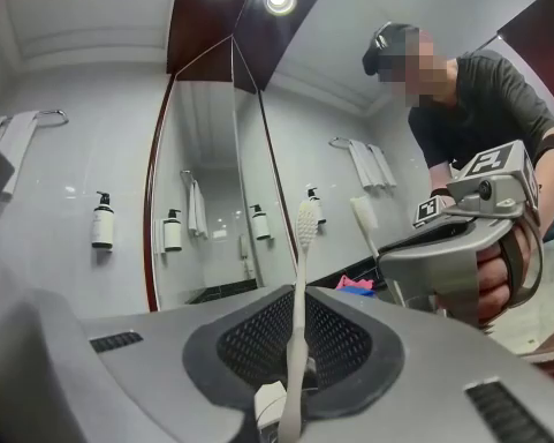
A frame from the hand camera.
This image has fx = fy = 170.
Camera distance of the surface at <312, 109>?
106.0 centimetres.
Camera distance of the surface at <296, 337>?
10.2 centimetres.
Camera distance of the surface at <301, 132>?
92.4 centimetres.
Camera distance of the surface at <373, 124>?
134.5 centimetres.
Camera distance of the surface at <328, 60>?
86.5 centimetres.
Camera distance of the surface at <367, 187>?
103.6 centimetres.
